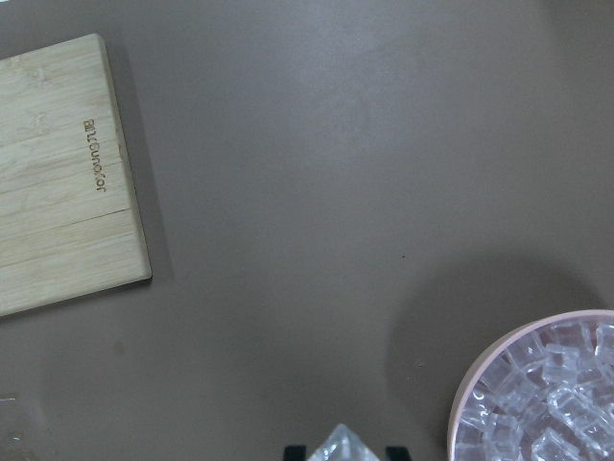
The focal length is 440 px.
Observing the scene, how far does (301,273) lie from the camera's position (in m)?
0.40

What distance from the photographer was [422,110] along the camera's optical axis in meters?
0.41

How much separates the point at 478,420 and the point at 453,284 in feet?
0.40

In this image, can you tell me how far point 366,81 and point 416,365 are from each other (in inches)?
10.33

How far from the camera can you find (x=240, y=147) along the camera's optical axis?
16.47 inches

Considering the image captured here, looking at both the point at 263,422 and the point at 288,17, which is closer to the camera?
the point at 263,422

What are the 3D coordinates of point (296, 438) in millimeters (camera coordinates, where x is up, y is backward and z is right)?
(-182, -386, -10)

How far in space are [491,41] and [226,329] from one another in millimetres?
361

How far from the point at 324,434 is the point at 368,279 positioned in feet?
0.46

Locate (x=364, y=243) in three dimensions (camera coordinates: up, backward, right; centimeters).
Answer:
(-1.3, -40.1, 5.1)

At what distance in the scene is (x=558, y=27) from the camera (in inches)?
16.13

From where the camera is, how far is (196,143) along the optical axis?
16.59 inches

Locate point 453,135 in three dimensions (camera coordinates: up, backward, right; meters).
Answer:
(0.085, -0.406, 0.133)

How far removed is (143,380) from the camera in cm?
40.0

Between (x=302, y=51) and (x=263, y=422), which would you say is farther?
(x=302, y=51)

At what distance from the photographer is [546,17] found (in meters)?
0.41

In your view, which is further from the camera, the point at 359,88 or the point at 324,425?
the point at 359,88

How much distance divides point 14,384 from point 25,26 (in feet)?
1.15

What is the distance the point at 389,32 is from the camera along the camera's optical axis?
0.42 metres

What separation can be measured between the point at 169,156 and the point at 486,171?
294mm

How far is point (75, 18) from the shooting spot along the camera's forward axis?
442 mm
